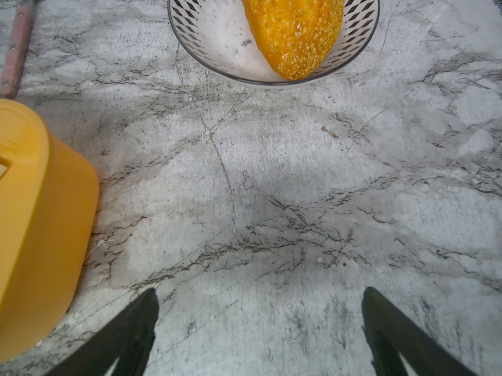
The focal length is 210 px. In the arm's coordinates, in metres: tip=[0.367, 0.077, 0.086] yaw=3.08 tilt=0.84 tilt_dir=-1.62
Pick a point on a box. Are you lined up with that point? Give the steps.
Box: pixel (32, 201)
Spot straight below the gripper: (262, 289)
Error right in the image ≈ -0.130 m
Error up in the image ≈ 0.045 m
Image right, in the arm's axes = (cos(yaw), sin(yaw)) = (cos(3.08), sin(3.08)) = (-0.998, 0.062)
Image up, in the arm's axes = (-sin(yaw), cos(yaw)) = (-0.062, -0.998)
Move = error right * image right + error up * image up = -0.130 * (-0.998, 0.062) + 0.045 * (-0.062, -0.998) = (0.127, -0.053) m
Goal = tip + move = (0.367, 0.077) + (0.127, -0.053) = (0.494, 0.024) m
Distance to move = sqrt(0.127^2 + (-0.053)^2) = 0.138 m
Lined up (within 0.02 m)? 0.138 >= 0.02, so no
